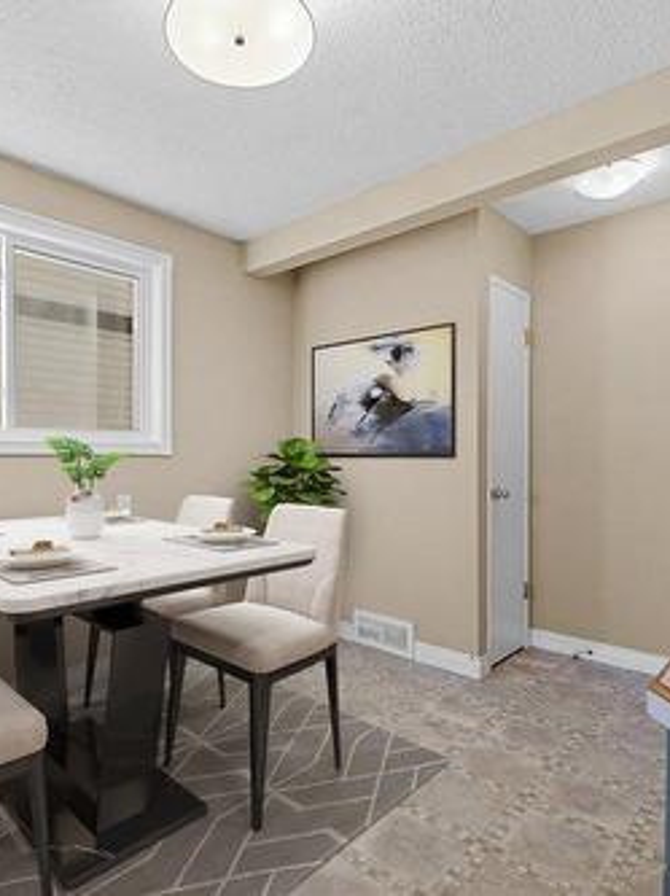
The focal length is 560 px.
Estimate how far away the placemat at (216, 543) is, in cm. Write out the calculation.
Edges: (166, 540), (278, 542)
Actual span ≈ 38.1 cm
Apparent span = √((278 - 166)² + (542 - 540)²) = 112 px
Depth = focal length × actual span / apparent span = 560 × 38.1 / 112 = 190.5 cm
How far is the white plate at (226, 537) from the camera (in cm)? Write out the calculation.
Edges: (197, 539), (255, 534)
Actual span ≈ 20.4 cm
Apparent span = √((255 - 197)² + (539 - 534)²) = 58 px
Depth = focal length × actual span / apparent span = 560 × 20.4 / 58 = 197.0 cm
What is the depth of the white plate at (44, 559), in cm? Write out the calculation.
Edges: (2, 562), (77, 558)
Actual span ≈ 20.1 cm
Apparent span = √((77 - 2)² + (562 - 558)²) = 75 px
Depth = focal length × actual span / apparent span = 560 × 20.1 / 75 = 150.1 cm
